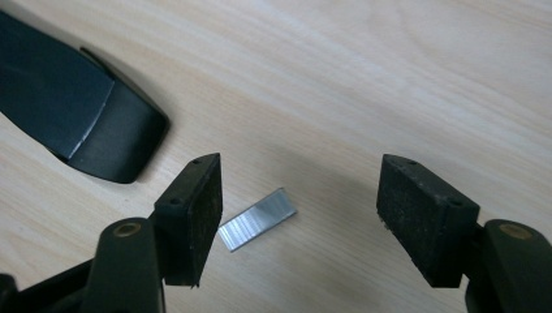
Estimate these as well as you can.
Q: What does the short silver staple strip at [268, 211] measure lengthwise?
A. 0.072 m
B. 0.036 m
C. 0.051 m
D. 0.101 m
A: B. 0.036 m
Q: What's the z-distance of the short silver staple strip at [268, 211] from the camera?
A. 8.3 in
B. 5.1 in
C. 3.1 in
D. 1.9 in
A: B. 5.1 in
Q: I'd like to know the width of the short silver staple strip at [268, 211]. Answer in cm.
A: 1.3 cm
